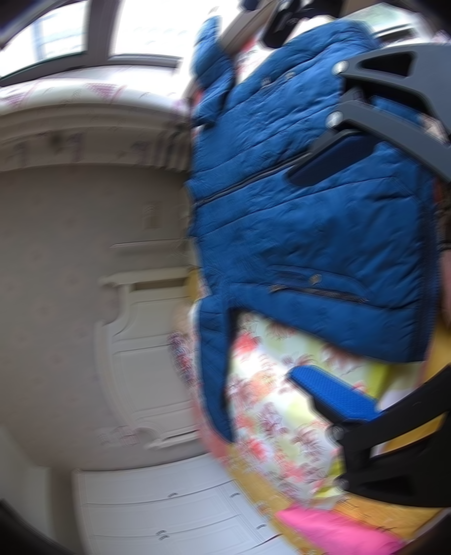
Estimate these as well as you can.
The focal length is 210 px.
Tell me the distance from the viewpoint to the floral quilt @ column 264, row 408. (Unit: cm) roughly 36.5 centimetres
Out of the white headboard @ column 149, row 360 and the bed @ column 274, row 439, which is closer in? the bed
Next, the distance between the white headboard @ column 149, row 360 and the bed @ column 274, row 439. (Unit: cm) roughly 118.6 centimetres
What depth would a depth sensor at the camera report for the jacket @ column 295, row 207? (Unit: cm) roughly 28.2 centimetres
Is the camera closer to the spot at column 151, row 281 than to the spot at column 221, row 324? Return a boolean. false
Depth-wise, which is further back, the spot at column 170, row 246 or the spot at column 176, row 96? the spot at column 170, row 246
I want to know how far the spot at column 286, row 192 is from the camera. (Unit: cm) roughly 29.7 centimetres
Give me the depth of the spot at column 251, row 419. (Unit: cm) roughly 40.6 centimetres
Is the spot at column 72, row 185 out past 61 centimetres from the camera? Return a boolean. true
